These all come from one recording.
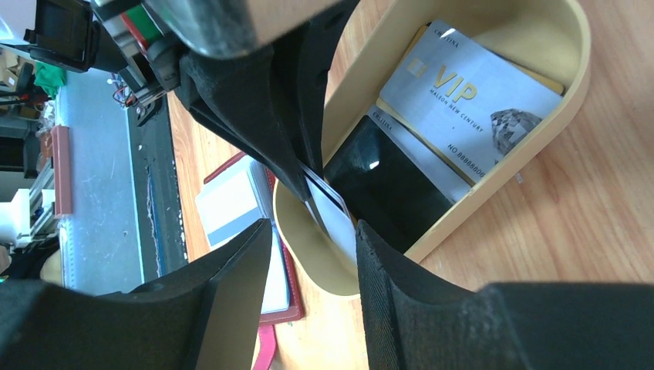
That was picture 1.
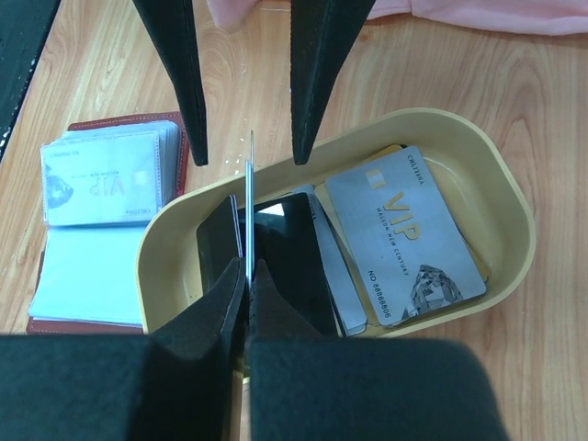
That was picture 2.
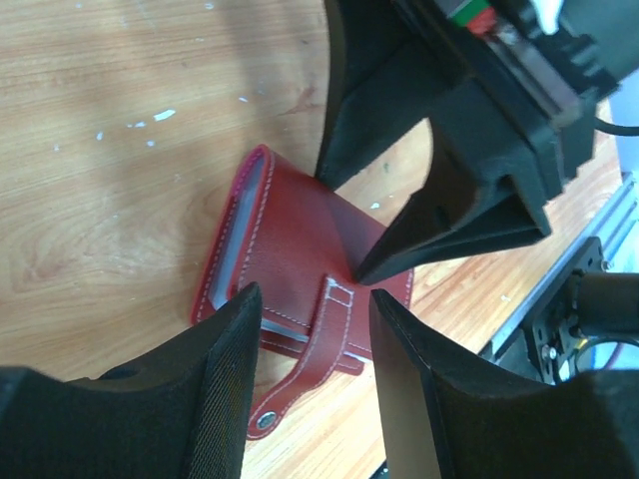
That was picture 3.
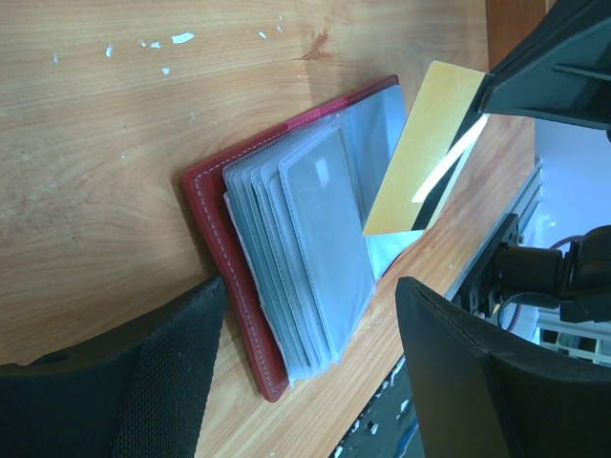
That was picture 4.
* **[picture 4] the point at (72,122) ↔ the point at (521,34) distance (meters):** 0.395
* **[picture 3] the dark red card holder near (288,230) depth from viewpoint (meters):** 0.174
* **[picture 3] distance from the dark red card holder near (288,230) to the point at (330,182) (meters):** 0.045
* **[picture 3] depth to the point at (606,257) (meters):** 0.516
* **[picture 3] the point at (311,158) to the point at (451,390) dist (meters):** 0.168
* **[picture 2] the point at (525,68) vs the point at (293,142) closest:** point at (293,142)
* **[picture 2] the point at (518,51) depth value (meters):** 0.242
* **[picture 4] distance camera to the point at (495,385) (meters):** 0.070
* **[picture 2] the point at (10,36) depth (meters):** 0.344
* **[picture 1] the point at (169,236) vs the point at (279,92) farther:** point at (169,236)
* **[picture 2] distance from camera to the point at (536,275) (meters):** 0.209
